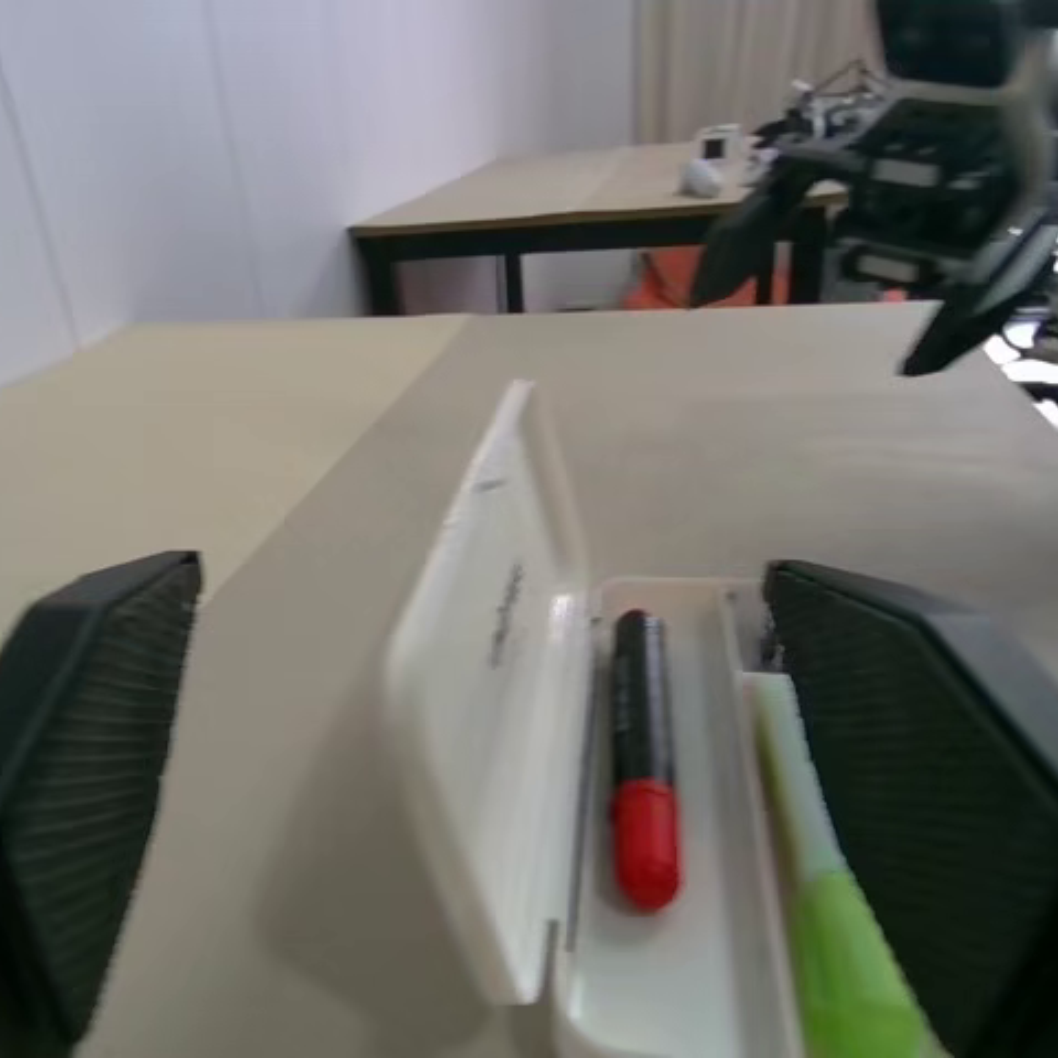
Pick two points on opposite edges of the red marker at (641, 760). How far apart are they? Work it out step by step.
Physical size ≈ 1.7 cm
Edges: (613, 761), (672, 759)
Size in the image = √((672 − 613)² + (761 − 759)²) = 59 px
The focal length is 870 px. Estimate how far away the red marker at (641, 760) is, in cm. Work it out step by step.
Depth = focal length × physical size ÷ size in the image = 870 × 1.7 ÷ 59 = 25.1 cm
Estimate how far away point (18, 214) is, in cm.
75.0
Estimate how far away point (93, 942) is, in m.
0.07
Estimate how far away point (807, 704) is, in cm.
9.3
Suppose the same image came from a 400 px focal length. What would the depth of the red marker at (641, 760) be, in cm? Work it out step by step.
Depth = focal length × physical size ÷ size in the image = 400 × 1.7 ÷ 59 = 11.5 cm
